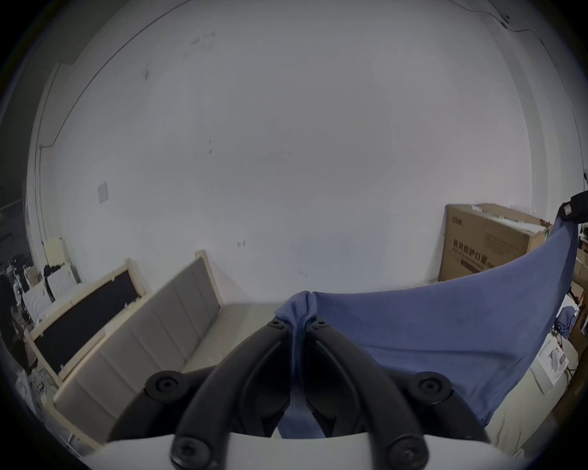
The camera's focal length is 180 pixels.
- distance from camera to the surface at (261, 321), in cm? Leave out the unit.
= 91.9
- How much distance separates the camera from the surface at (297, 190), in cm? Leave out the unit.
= 91.0
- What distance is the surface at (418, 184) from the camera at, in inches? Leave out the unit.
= 32.8
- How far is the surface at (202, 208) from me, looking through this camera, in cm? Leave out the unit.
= 98.0
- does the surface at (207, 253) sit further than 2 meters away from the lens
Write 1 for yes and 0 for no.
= 0
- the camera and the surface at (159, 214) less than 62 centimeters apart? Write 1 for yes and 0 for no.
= 0
